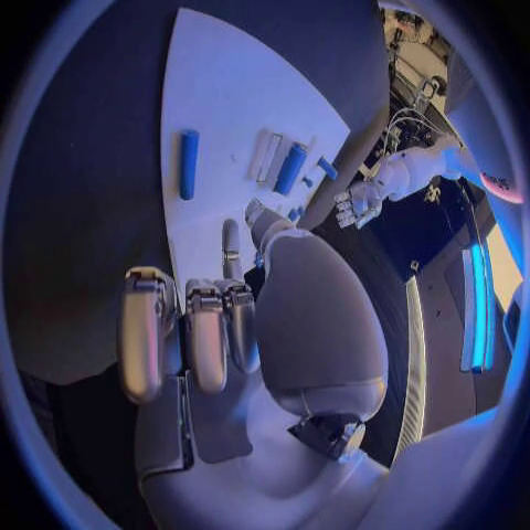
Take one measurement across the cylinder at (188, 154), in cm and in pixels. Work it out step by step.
Actual size ≈ 4.8 cm
Edge pixels: (185, 199), (190, 130)
Size in pixels = √((190 - 185)² + (199 - 130)²) = 69 px
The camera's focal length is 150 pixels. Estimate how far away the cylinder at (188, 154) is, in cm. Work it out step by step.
Depth = focal length · actual size / size in pixels = 150 · 4.8 / 69 = 10.4 cm
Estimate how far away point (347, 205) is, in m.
0.363
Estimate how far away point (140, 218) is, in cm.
11.4
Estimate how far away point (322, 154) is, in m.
0.276
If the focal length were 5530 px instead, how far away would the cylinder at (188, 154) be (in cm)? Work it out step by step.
Depth = focal length · actual size / size in pixels = 5530 · 4.8 / 69 = 384.7 cm
